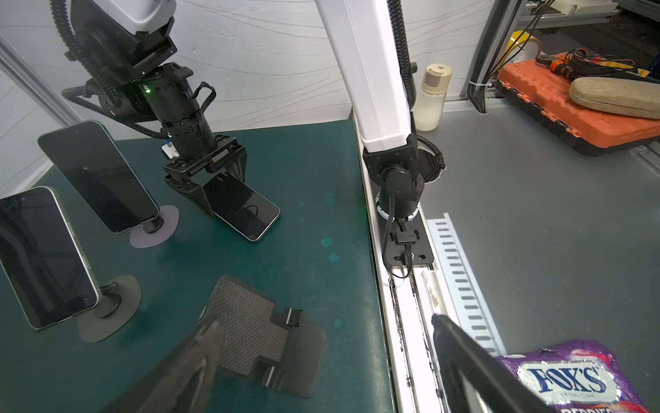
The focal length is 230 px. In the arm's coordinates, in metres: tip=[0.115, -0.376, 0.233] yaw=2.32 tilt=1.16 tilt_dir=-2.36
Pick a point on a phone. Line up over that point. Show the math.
Phone: at (81, 149)
Spot straight below the gripper: (342, 378)
Gap right in the picture ≈ -0.328 m
Gap up in the picture ≈ 0.218 m
Picture right, in the arm's axes = (cos(yaw), sin(yaw)) = (cos(2.32), sin(2.32)) = (-0.681, 0.732)
Picture up, in the arm's axes = (-sin(yaw), cos(yaw)) = (-0.732, -0.681)
Move = gap right * picture right + gap up * picture up = -0.328 * (-0.681, 0.732) + 0.218 * (-0.732, -0.681) = (0.064, -0.389) m
Target = tip + move = (0.115, -0.376) + (0.064, -0.389) = (0.179, -0.765) m
Length of the move = sqrt(0.064^2 + (-0.389)^2) = 0.394 m
Lined up to begin with (within 0.02 m)? 0.394 >= 0.02, so no
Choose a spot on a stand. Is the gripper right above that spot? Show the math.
Stand: at (115, 308)
Spot straight below the gripper: (342, 378)
Gap right in the picture ≈ -0.318 m
Gap up in the picture ≈ 0.076 m
Picture right, in the arm's axes = (cos(yaw), sin(yaw)) = (cos(2.32), sin(2.32)) = (-0.681, 0.732)
Picture up, in the arm's axes = (-sin(yaw), cos(yaw)) = (-0.732, -0.681)
Move = gap right * picture right + gap up * picture up = -0.318 * (-0.681, 0.732) + 0.076 * (-0.732, -0.681) = (0.161, -0.285) m
Target = tip + move = (0.115, -0.376) + (0.161, -0.285) = (0.276, -0.661) m
Length of the move = sqrt(0.161^2 + (-0.285)^2) = 0.327 m
Lined up (within 0.02 m)? 0.327 >= 0.02, so no
